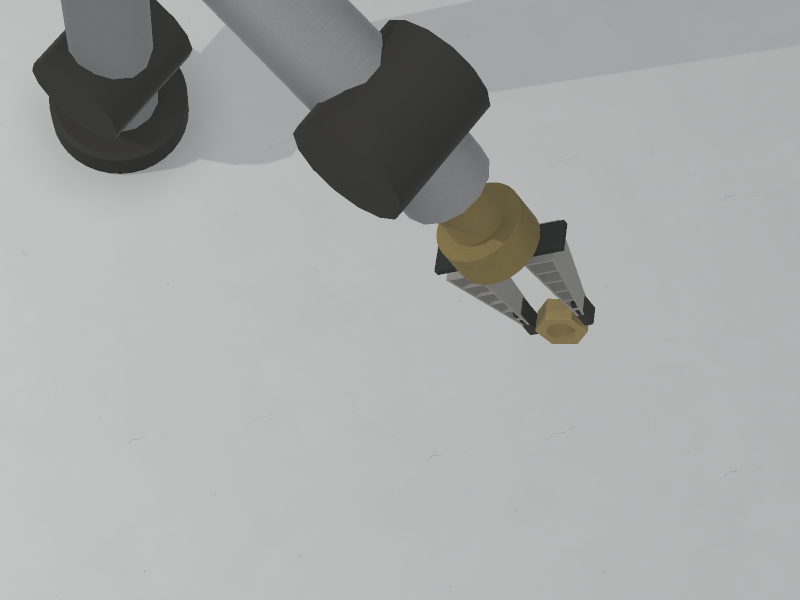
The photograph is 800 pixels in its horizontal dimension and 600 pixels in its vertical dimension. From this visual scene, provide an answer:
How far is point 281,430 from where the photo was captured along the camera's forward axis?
1.813 meters

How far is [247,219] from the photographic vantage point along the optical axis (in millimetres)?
1871

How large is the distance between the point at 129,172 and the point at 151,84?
0.368 feet

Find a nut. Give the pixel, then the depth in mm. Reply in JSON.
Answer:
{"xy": [559, 323], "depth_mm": 1602}

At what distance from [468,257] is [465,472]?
1.107 ft

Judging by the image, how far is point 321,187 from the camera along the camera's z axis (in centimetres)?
188.4

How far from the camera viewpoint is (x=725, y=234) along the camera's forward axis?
74.32 inches

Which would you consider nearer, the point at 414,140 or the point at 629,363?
the point at 414,140

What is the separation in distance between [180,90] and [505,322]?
322 millimetres

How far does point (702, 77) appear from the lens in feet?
6.346

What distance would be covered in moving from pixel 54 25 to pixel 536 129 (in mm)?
409

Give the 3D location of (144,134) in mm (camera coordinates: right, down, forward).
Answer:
(-205, -133, 1853)

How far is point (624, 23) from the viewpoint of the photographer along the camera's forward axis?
6.389 feet

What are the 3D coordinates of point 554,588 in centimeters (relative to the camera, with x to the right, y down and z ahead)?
(11.9, 22.2, 178.2)

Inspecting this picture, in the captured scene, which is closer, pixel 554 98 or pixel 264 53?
pixel 264 53

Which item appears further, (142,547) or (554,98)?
(554,98)

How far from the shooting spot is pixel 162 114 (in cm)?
186.0

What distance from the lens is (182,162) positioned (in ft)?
6.184
